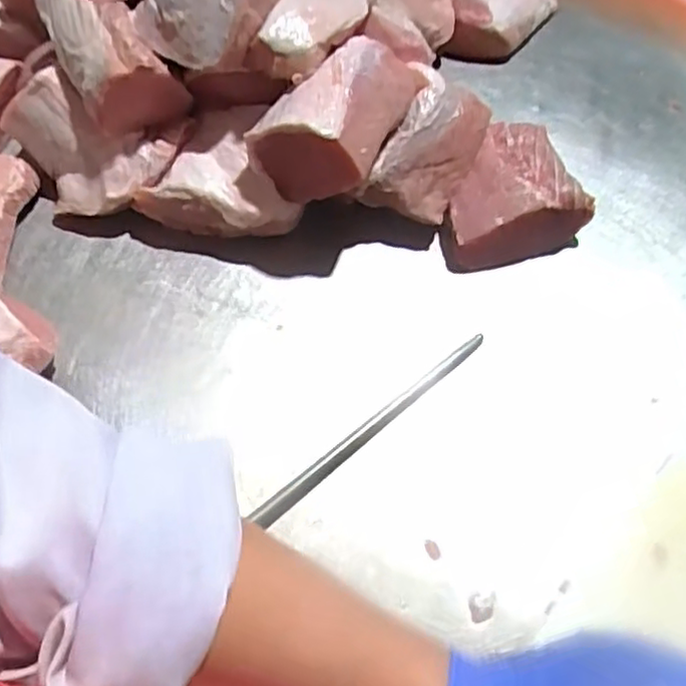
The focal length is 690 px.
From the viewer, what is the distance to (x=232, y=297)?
26.90 inches

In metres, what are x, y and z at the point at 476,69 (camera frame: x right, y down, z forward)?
(0.179, -0.365, 0.923)

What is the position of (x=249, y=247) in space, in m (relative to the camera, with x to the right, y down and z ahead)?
(-0.096, -0.098, 0.707)

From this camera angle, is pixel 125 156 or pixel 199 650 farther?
pixel 125 156

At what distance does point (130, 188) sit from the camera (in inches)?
26.58

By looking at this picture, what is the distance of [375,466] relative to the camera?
610 millimetres

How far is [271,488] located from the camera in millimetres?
572

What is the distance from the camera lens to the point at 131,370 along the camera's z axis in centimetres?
63.9

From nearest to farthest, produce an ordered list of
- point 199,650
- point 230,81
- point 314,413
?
point 199,650, point 314,413, point 230,81

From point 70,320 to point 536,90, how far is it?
2.108ft

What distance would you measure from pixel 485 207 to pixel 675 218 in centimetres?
24.3

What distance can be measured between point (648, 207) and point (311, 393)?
0.46 meters

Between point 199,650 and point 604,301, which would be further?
point 604,301

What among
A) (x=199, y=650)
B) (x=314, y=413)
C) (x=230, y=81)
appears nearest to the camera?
(x=199, y=650)

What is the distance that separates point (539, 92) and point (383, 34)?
248 mm

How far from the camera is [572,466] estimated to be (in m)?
0.63

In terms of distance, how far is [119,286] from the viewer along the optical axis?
684mm

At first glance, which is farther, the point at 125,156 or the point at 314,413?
the point at 125,156

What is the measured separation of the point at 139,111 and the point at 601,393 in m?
0.52

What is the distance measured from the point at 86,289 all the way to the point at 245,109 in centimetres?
23.9

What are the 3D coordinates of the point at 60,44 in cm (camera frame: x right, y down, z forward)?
(-25.5, -26.9, 62.3)

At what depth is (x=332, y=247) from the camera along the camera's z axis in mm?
711

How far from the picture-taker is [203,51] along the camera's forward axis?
0.64 m
